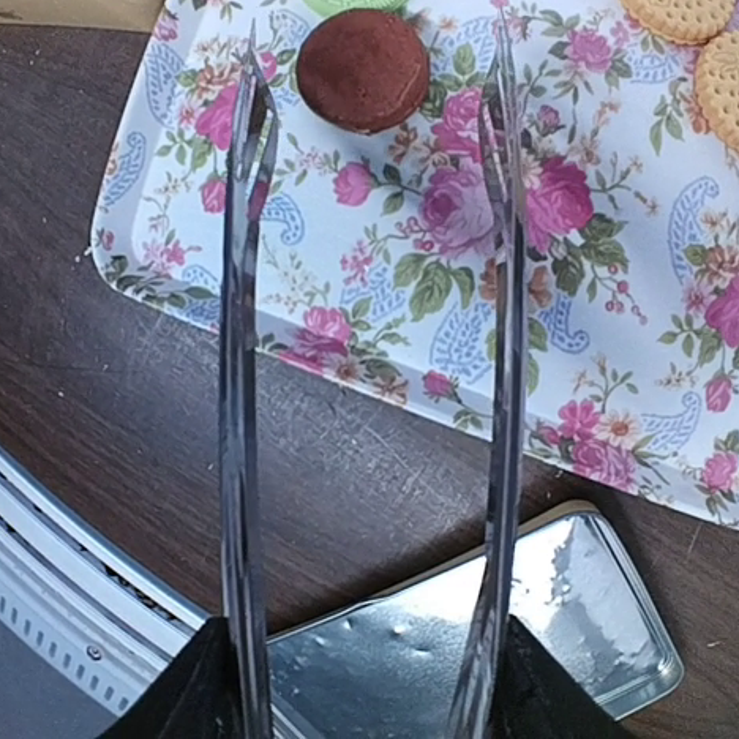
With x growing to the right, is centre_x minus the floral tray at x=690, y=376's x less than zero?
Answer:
Yes.
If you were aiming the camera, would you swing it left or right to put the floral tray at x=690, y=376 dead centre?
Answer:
Right.
